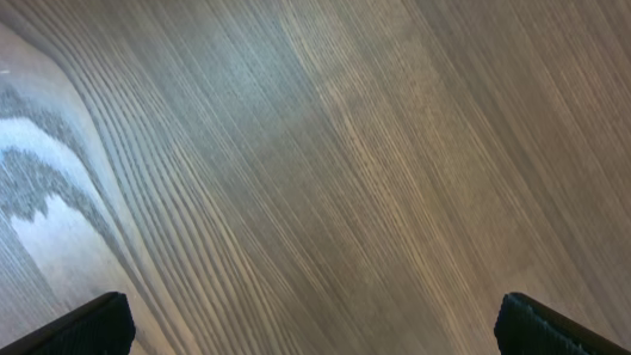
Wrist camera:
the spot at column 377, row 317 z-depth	339 millimeters
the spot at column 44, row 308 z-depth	314 millimeters
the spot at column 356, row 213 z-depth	332 millimeters
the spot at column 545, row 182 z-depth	345 millimeters
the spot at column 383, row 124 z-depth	330 millimeters
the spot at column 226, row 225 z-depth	323 millimeters
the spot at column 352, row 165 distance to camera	329 millimeters
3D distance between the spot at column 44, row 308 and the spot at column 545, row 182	441 millimeters
